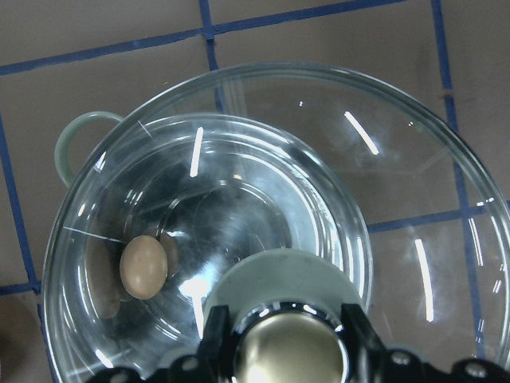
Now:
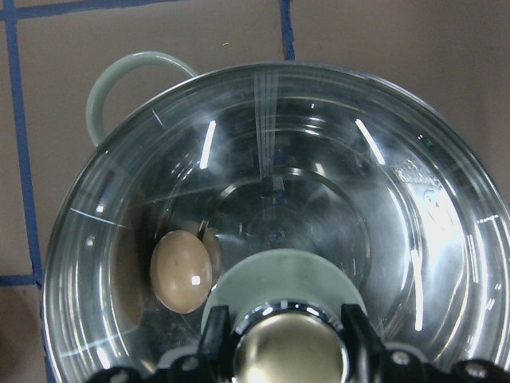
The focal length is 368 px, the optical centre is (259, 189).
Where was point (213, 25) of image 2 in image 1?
[155, 69]
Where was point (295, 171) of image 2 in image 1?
[224, 182]
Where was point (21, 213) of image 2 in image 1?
[14, 234]
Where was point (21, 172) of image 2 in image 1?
[10, 201]
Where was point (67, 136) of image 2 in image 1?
[45, 168]
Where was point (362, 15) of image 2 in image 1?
[273, 51]
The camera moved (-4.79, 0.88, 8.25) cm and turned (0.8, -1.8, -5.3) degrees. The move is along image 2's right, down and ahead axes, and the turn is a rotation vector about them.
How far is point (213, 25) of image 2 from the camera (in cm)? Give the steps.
Same point in image 1: (155, 69)
Lens distortion: small
Without the rotation = (155, 69) rotated by (-0.8, 1.8, 5.3) degrees = (179, 67)
Parallax in y = 67 - 25 = 42 px
Pixels from centre = 67 - 189 = -122 px
Depth = (focal length * move down - pixels from centre * move ahead) / parallax = (368 * 0.88 - (-122) * 8.25) / 42 = (323.84 - (-1006.5)) / 42 = 1330.34 / 42 = 31.7 cm
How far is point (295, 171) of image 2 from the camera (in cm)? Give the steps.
Same point in image 1: (224, 182)
Lens distortion: small
Without the rotation = (224, 182) rotated by (-0.8, 1.8, 5.3) degrees = (236, 184)
Parallax in x = 236 - 295 = -59 px
Pixels from centre = 236 - 259 = -23 px
Depth = (focal length * move right - pixels from centre * move ahead) / parallax = (368 * (-4.79) - (-23) * 8.25) / (-59) = (-1762.72 - (-189.75)) / (-59) = -1572.97 / (-59) = 26.7 cm
